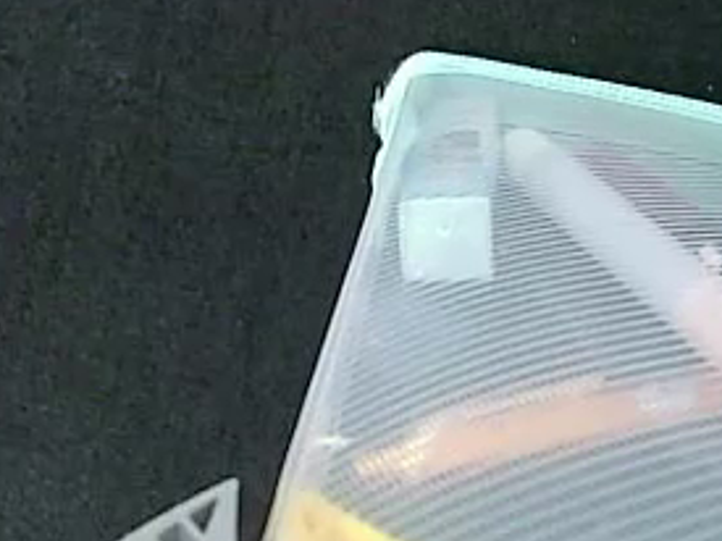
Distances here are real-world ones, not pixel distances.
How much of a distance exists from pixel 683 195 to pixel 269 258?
0.294 feet

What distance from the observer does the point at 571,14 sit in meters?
0.265

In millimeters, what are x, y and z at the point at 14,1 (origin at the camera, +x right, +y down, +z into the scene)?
(-75, -58, 260)

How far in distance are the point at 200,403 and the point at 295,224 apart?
4.5 centimetres

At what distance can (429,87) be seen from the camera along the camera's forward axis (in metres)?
0.264

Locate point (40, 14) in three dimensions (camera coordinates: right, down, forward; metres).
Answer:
(-0.070, -0.056, 0.260)

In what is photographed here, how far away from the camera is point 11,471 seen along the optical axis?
10.41 inches

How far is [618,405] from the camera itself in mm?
230

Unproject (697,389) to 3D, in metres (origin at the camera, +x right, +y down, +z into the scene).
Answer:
(0.065, 0.023, 0.233)

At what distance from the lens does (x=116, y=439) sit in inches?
10.44

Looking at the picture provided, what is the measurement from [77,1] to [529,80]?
0.326ft

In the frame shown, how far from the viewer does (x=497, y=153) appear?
0.842 ft

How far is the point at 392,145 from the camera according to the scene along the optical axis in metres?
0.261

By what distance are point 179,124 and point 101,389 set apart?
62 millimetres

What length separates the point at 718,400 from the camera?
23.1cm

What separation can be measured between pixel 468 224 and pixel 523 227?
1.1cm

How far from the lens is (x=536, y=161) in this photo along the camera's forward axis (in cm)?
25.6
